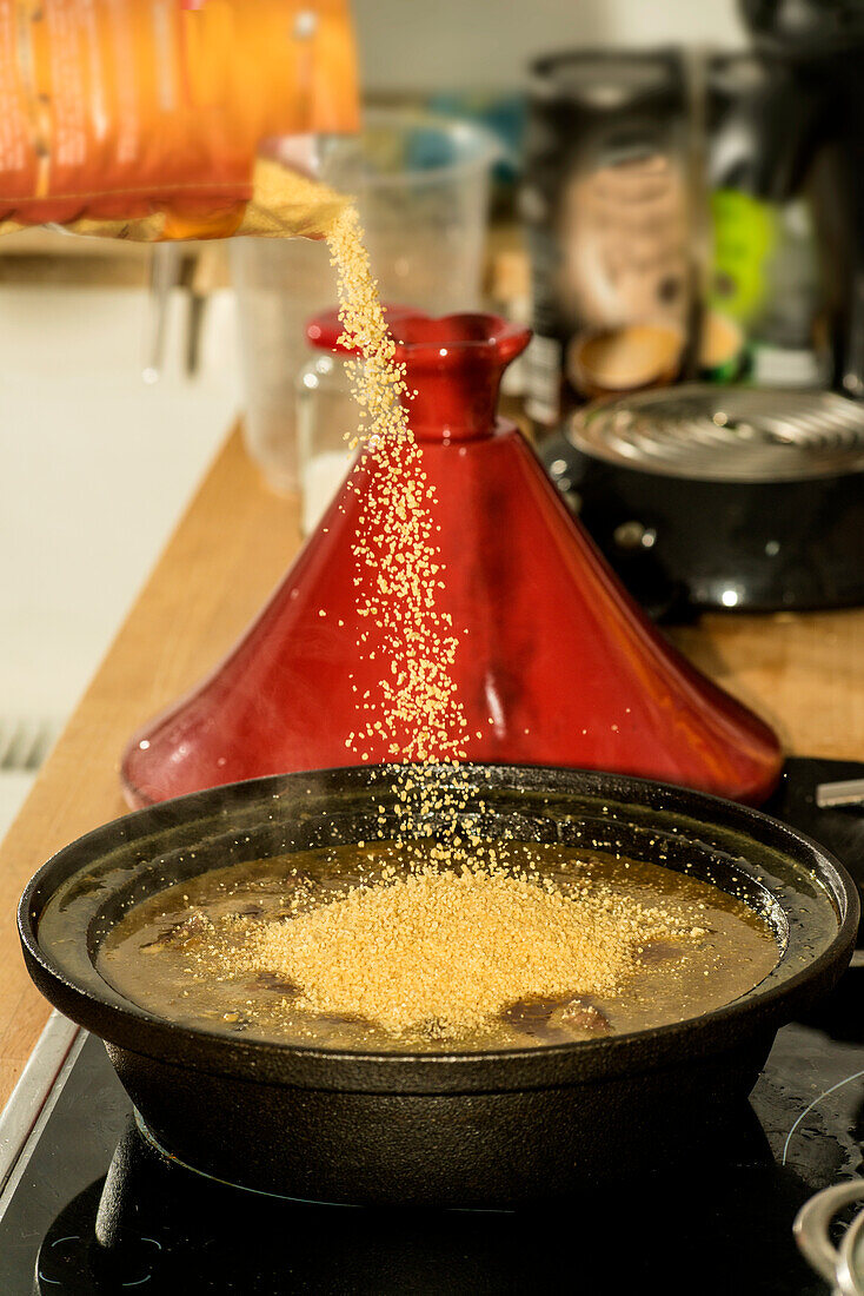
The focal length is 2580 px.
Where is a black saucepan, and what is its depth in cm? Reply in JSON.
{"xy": [465, 1090], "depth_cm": 83.1}
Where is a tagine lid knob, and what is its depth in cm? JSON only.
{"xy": [454, 371], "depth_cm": 110.1}
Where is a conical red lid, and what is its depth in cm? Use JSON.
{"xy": [502, 606], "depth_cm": 111.6}
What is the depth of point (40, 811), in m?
1.184
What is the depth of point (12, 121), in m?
1.227
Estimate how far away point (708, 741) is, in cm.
112.4
